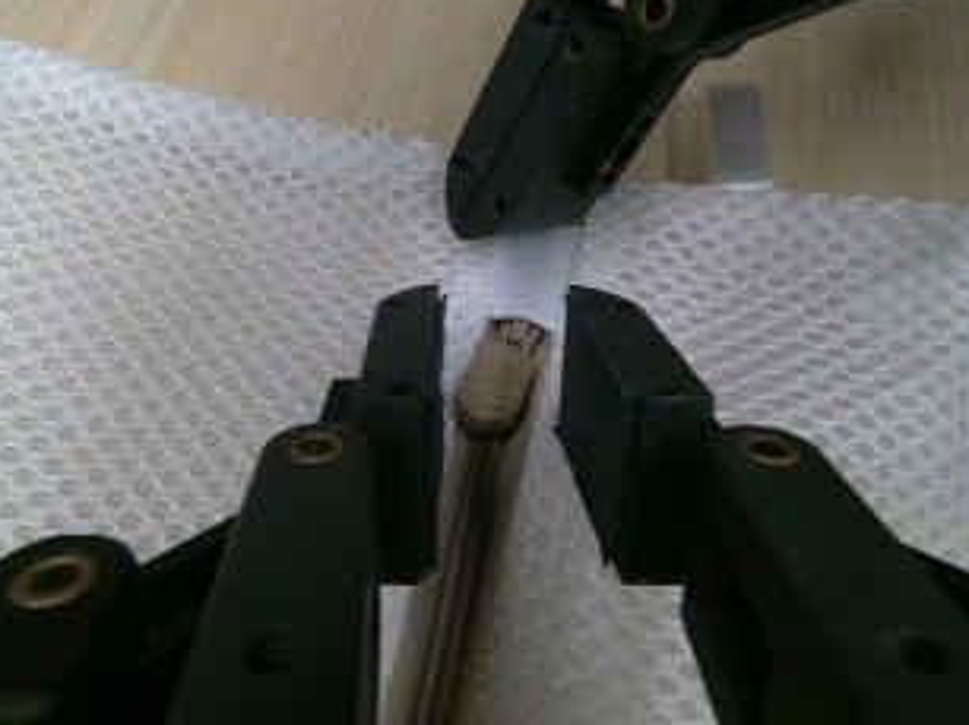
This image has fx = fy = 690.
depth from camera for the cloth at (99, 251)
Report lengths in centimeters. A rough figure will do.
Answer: around 13cm
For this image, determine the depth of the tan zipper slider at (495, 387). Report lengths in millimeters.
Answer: around 115mm
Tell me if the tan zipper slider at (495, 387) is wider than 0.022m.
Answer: no
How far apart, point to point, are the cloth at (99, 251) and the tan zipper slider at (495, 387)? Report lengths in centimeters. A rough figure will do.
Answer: around 8cm
